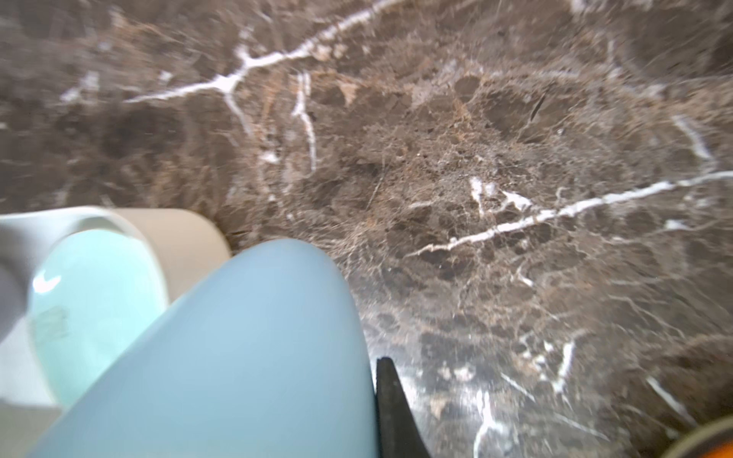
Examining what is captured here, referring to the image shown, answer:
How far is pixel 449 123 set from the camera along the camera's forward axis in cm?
18.4

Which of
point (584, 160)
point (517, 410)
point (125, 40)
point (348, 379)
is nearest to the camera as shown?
point (348, 379)

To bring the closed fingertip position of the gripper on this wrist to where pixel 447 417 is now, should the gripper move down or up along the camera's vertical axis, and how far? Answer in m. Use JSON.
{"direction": "down", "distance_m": 0.094}

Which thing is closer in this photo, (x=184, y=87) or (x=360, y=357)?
(x=360, y=357)

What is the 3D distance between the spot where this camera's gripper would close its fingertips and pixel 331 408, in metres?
0.037

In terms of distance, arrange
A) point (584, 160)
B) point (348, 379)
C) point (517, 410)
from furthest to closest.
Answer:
point (517, 410)
point (584, 160)
point (348, 379)

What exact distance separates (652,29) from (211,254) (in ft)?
1.068

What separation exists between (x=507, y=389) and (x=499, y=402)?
1.3cm

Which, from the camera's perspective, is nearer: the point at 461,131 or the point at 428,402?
the point at 461,131

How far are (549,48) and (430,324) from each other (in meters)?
0.198

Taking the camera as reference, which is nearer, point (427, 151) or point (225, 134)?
point (427, 151)

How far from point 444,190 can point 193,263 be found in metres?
0.181

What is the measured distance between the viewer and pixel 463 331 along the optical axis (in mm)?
198

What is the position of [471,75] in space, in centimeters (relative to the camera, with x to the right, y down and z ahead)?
(7.3, -9.9, 17.9)

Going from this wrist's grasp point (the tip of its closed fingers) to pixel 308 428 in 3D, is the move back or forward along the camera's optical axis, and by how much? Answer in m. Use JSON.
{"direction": "back", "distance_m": 0.040}

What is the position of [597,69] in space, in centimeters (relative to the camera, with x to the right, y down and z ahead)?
(14.9, -9.6, 16.6)

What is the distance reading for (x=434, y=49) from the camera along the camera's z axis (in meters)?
0.181

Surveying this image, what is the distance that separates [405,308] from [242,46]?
235mm

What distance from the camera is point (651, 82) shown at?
0.529ft

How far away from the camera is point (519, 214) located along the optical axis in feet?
0.600

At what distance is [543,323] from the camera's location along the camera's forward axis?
0.617ft

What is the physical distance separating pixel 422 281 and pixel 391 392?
0.428ft

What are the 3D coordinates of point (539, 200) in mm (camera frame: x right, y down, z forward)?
(121, -17, 180)

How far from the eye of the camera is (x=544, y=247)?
7.18 inches

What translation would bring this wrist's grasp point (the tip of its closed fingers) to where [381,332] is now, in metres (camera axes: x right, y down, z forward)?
(0.013, 0.030, 0.115)

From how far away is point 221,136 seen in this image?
0.708ft

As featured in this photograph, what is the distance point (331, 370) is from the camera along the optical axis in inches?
2.65
